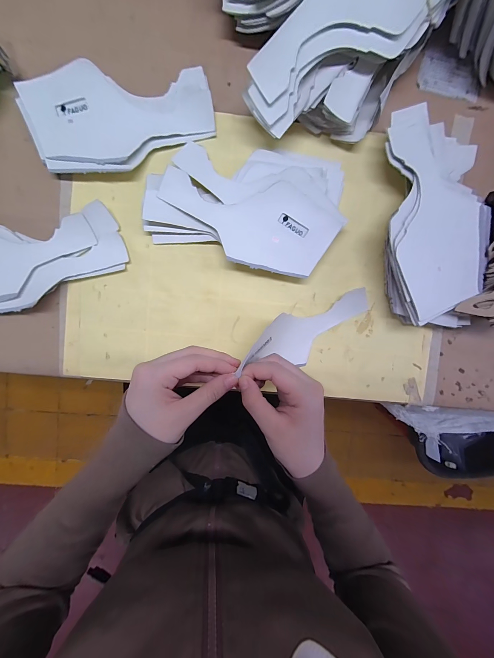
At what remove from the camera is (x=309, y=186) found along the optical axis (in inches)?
11.34

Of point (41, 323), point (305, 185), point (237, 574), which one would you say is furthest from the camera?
point (41, 323)

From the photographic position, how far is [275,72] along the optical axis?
25.2 centimetres

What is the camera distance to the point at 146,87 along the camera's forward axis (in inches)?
11.73

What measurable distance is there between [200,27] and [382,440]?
1306mm

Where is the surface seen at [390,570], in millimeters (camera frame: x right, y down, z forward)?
(169, 284, 320)

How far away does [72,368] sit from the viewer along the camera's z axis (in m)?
0.33

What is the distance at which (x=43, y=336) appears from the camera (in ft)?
1.06

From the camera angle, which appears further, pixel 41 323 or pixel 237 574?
pixel 41 323

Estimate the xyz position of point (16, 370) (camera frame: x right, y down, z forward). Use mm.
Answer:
(-270, 48, 319)

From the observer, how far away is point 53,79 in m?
0.28

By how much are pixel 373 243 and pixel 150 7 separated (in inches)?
14.20

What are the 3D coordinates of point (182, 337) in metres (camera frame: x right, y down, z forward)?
(-0.077, 0.011, 0.328)

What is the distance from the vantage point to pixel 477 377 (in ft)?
1.13

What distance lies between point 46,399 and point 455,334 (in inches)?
49.73

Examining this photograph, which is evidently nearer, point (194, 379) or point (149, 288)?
point (194, 379)

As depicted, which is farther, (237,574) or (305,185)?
(305,185)

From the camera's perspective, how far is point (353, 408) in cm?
115.7

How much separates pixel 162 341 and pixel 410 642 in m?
0.37

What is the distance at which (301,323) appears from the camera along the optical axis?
0.32m

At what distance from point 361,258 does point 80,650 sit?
1.358ft

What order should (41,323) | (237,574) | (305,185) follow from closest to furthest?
(237,574), (305,185), (41,323)
